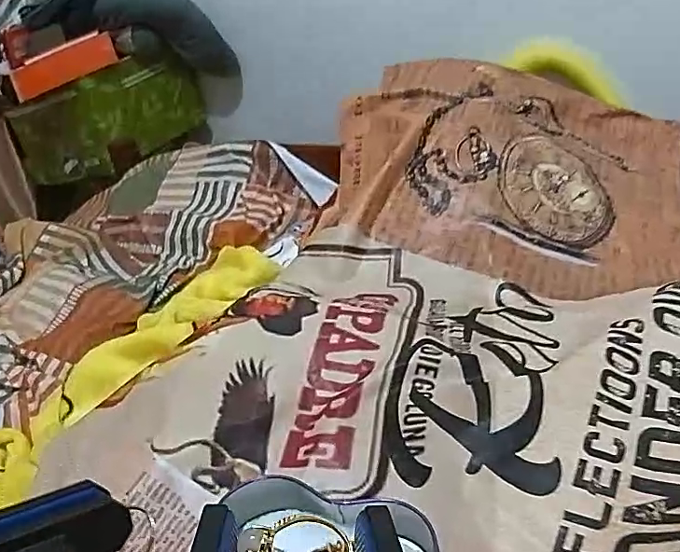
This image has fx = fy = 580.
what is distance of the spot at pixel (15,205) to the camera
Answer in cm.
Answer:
Approx. 164.4 cm
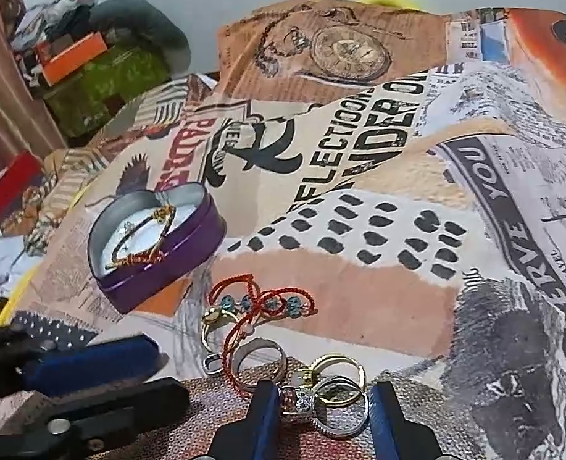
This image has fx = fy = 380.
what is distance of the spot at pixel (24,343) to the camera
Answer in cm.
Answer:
Approx. 13.3 cm
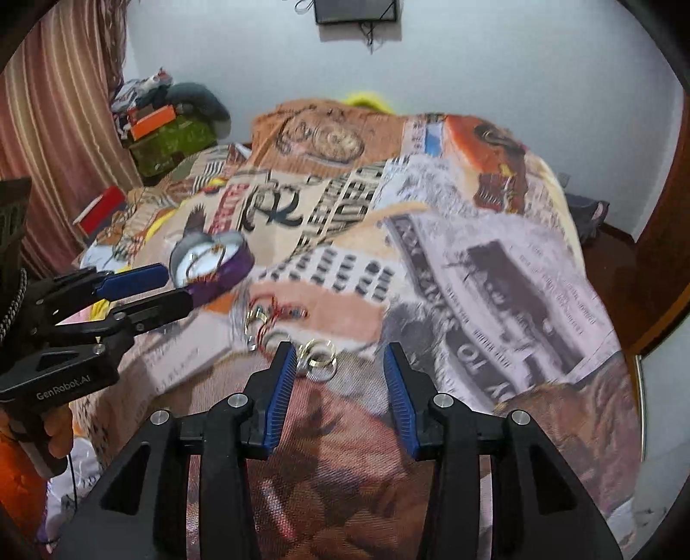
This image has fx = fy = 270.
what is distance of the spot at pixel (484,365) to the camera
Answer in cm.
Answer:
Approx. 16.2 cm
